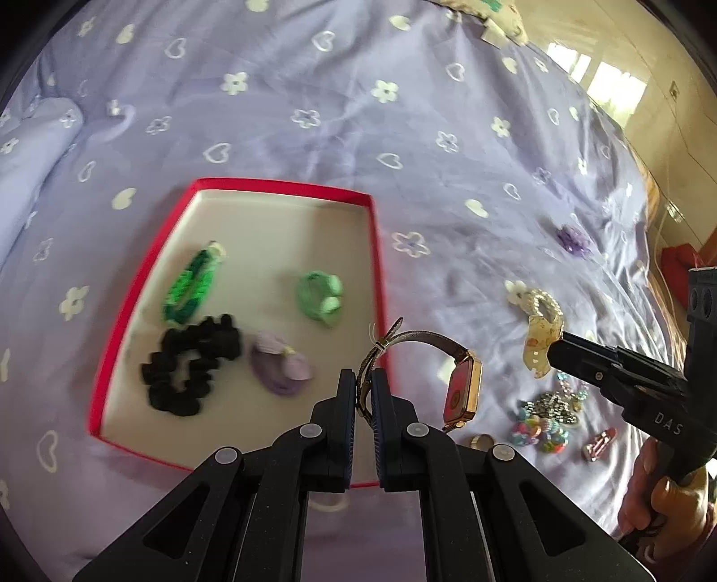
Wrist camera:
| measured depth of point (408, 421) | 86 mm. |
| depth to point (472, 96) | 372 mm. |
| camera range to point (438, 250) | 306 mm. |
